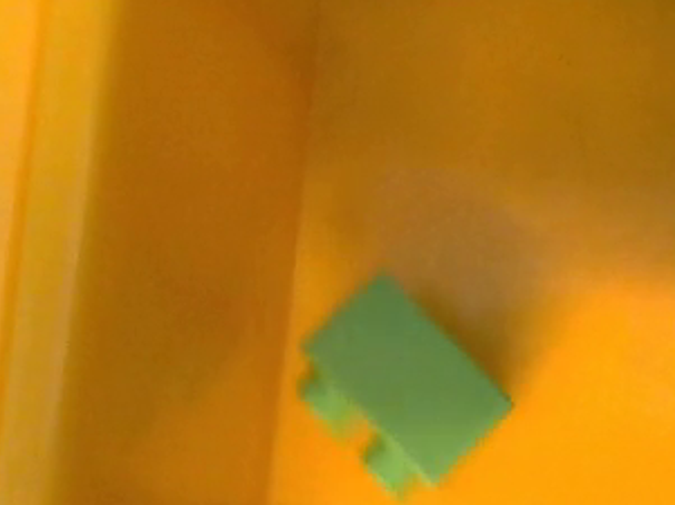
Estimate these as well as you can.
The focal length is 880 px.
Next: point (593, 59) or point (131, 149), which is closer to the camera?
Point (131, 149).
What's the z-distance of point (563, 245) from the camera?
Approximately 0.168 m.
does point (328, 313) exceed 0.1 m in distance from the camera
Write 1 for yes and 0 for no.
1
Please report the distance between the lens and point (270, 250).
Approximately 0.168 m.
